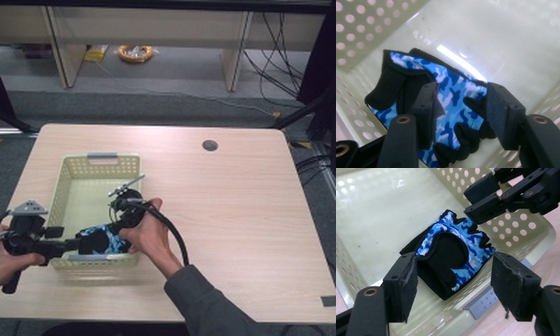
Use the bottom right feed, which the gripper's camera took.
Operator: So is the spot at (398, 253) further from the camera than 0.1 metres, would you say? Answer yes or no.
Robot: yes
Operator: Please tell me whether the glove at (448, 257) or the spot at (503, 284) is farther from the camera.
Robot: the glove at (448, 257)
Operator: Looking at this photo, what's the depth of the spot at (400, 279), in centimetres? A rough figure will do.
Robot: 7 centimetres
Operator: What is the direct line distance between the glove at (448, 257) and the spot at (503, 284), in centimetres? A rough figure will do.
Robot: 11 centimetres
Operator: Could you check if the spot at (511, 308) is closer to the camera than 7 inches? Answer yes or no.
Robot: yes
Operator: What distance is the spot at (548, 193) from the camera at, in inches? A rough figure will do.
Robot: 5 inches
